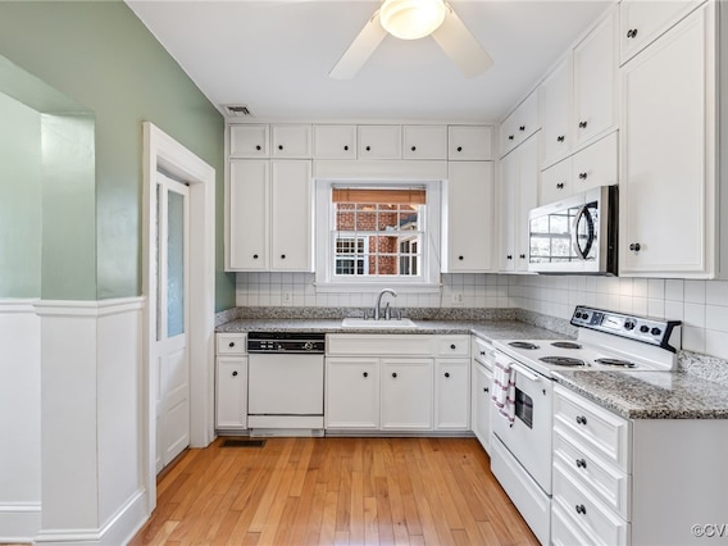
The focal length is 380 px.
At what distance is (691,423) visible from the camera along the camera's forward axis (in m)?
1.32

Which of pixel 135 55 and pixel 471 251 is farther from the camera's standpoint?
pixel 471 251

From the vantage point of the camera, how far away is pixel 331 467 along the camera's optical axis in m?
2.62

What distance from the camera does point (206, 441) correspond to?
9.55ft

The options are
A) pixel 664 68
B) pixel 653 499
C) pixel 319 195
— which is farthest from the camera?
pixel 319 195

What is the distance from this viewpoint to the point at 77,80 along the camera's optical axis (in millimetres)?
1577

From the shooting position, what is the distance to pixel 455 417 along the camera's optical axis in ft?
10.0

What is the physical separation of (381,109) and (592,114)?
1607 millimetres

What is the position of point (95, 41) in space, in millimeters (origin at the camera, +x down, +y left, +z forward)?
(-1033, 1200, 1683)

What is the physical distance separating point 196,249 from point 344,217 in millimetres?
1423

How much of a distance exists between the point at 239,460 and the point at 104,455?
1134mm

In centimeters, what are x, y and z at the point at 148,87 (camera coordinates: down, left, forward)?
(-103, 120, 209)

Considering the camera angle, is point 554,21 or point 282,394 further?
point 282,394

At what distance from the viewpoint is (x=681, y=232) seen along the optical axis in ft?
4.90

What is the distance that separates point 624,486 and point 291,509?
1.68 meters

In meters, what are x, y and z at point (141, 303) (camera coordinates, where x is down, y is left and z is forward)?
(0.16, 1.18, 2.00)

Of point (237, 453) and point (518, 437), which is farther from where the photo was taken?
point (237, 453)

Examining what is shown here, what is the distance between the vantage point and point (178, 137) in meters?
2.47

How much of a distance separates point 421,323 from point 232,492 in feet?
6.27

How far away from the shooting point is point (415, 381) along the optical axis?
9.99 ft

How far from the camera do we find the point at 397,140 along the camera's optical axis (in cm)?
335

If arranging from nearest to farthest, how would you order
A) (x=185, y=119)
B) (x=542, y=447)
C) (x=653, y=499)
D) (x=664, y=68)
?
(x=653, y=499) → (x=664, y=68) → (x=542, y=447) → (x=185, y=119)

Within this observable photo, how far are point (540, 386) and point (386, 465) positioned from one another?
1284 mm
